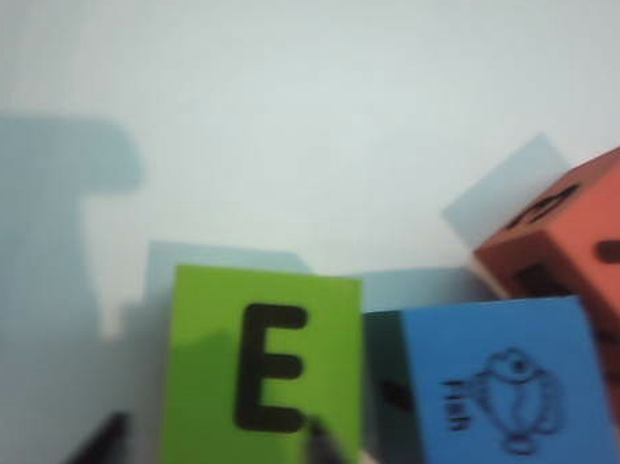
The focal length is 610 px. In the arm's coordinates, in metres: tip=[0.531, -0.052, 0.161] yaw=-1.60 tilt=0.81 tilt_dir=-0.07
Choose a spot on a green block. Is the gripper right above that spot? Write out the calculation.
Green block: at (293, 324)
Going straight down, the gripper lands at: (225, 418)
Gap right in the picture ≈ 0.016 m
Gap up in the picture ≈ 0.022 m
Picture right, in the arm's axes = (cos(yaw), sin(yaw)) = (cos(-1.60), sin(-1.60)) = (-0.029, -1.000)
Picture up, in the arm's axes = (-sin(yaw), cos(yaw)) = (1.000, -0.029)
Move = gap right × picture right + gap up × picture up = 0.016 × (-0.029, -1.000) + 0.022 × (1.000, -0.029) = (0.022, -0.017) m
New position = tip + move = (0.531, -0.052) + (0.022, -0.017) = (0.553, -0.069) m
Length of the move = √(0.022² + (-0.017)²) = 0.028 m
Lined up (within 0.02 m)? 0.028 ≥ 0.02, so no
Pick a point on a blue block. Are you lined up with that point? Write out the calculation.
Blue block: at (510, 423)
Going straight down, the gripper lands at: (225, 418)
Gap right in the picture ≈ 0.071 m
Gap up in the picture ≈ 0.000 m
Picture right, in the arm's axes = (cos(yaw), sin(yaw)) = (cos(-1.60), sin(-1.60)) = (-0.029, -1.000)
Picture up, in the arm's axes = (-sin(yaw), cos(yaw)) = (1.000, -0.029)
Move = gap right × picture right + gap up × picture up = 0.071 × (-0.029, -1.000) + 0.000 × (1.000, -0.029) = (-0.002, -0.071) m
New position = tip + move = (0.531, -0.052) + (-0.002, -0.071) = (0.529, -0.123) m
Length of the move = √((-0.002)² + (-0.071)²) = 0.071 m
Lined up (within 0.02 m)? 0.071 ≥ 0.02, so no
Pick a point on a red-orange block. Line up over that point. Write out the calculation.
Red-orange block: at (609, 236)
Going straight down, the gripper lands at: (225, 418)
Gap right in the picture ≈ 0.102 m
Gap up in the picture ≈ 0.049 m
Picture right, in the arm's axes = (cos(yaw), sin(yaw)) = (cos(-1.60), sin(-1.60)) = (-0.029, -1.000)
Picture up, in the arm's axes = (-sin(yaw), cos(yaw)) = (1.000, -0.029)
Move = gap right × picture right + gap up × picture up = 0.102 × (-0.029, -1.000) + 0.049 × (1.000, -0.029) = (0.046, -0.103) m
New position = tip + move = (0.531, -0.052) + (0.046, -0.103) = (0.577, -0.155) m
Length of the move = √(0.046² + (-0.103)²) = 0.113 m
Already lined up (within 0.02 m)? 0.113 ≥ 0.02, so no
